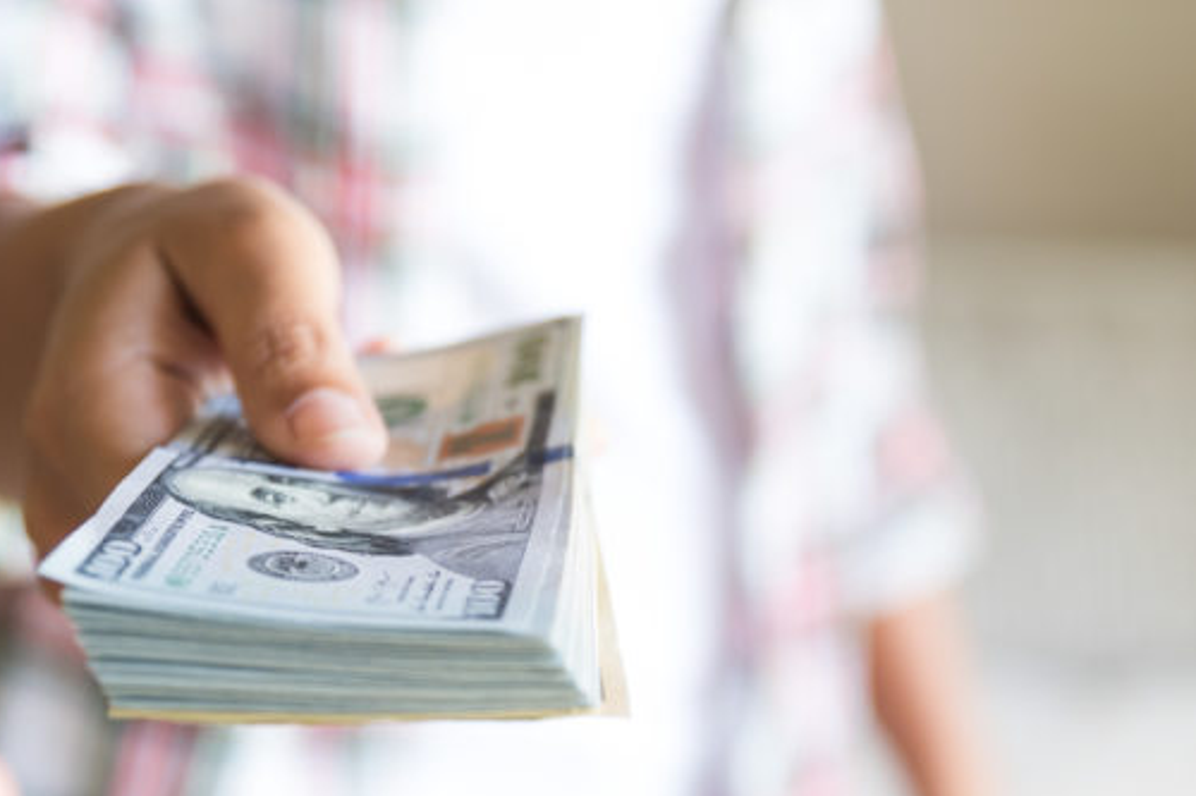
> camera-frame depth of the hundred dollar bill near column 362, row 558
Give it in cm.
Roughly 47.8 centimeters.
